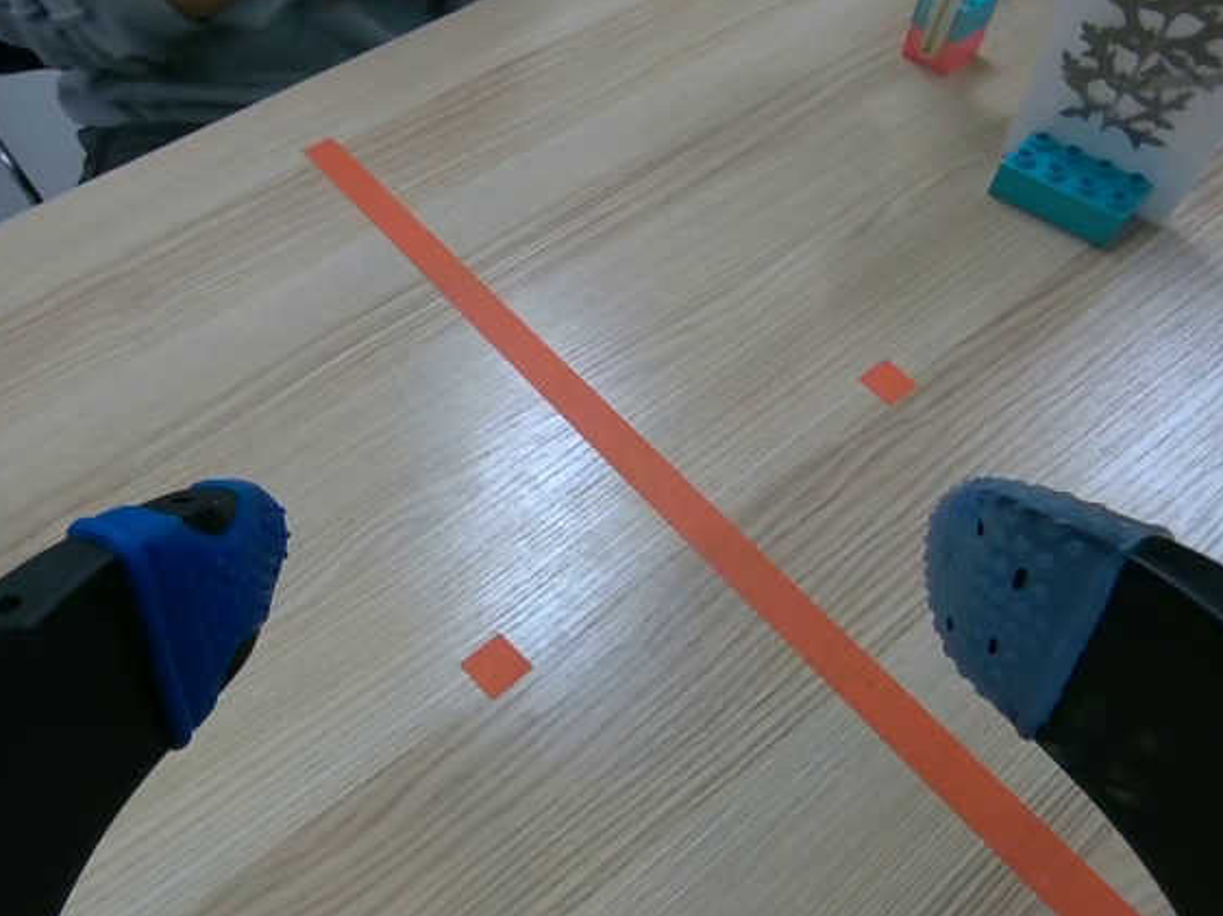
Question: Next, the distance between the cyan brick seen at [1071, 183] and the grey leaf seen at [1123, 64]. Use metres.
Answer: 0.054 m

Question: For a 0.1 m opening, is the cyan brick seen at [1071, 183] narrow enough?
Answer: yep

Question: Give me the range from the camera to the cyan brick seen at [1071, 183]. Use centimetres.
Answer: 41.8 cm

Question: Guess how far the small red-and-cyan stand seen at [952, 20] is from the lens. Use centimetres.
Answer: 48.6 cm

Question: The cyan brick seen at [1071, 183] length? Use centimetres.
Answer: 6.7 cm

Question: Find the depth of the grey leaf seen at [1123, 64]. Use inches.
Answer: 15.2 in

